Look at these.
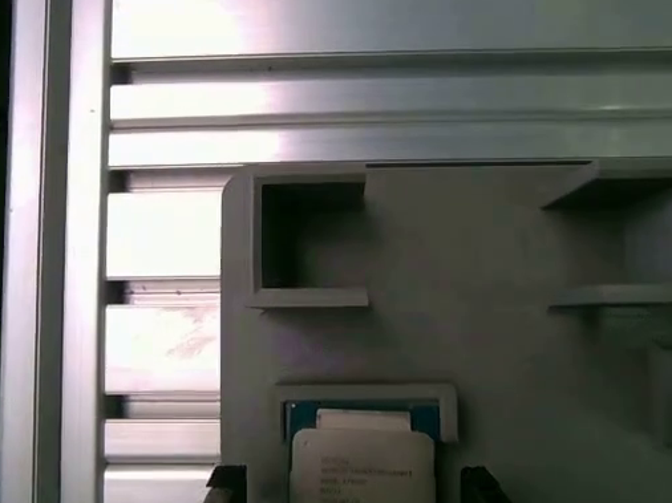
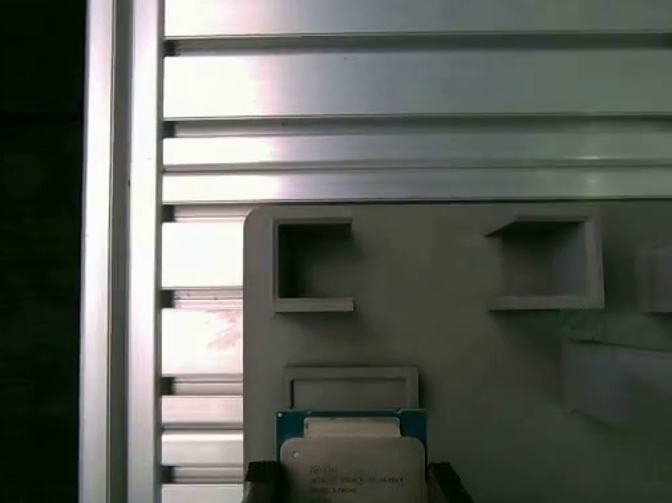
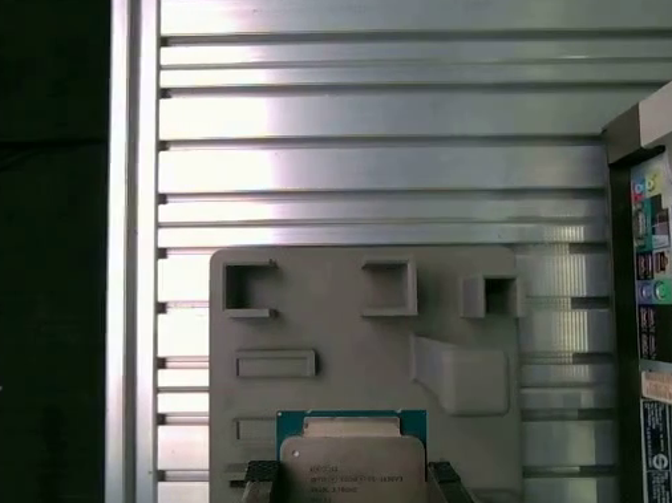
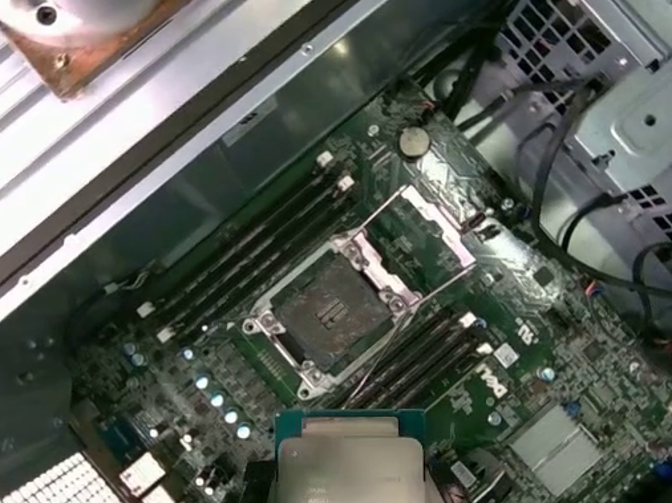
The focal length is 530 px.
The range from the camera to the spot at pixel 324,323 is 341 mm.
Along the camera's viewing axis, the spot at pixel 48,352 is 285 mm out.
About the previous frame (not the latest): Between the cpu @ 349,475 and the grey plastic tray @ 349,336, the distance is 221 mm.
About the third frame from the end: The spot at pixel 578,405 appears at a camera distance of 223 mm.
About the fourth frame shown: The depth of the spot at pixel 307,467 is 149 mm.
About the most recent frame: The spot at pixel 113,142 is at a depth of 371 mm.
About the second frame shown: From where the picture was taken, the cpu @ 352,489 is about 148 mm away.
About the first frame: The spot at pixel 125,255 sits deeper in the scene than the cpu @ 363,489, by 31 mm.
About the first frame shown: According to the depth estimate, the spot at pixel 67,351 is 181 mm from the camera.
